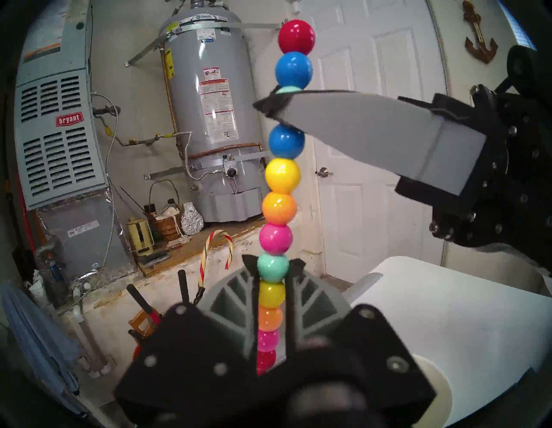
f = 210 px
[request] Measured side to side, is the yellow ball larger than 4 cm? Write 1 for yes and 0 for no.
[reply] 0
[request] The yellow ball — depth?
[reply] Its depth is about 9.4 cm.
